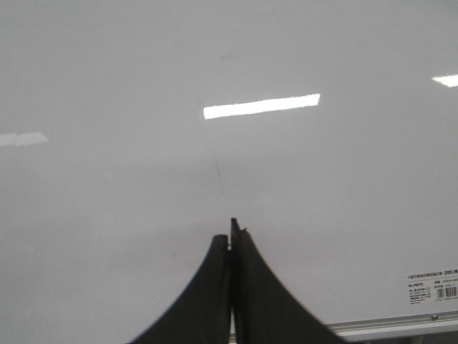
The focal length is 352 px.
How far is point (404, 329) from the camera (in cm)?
31.8
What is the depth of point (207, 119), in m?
0.31
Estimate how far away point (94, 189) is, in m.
0.32
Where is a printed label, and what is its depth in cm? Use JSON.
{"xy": [431, 288], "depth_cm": 31.3}
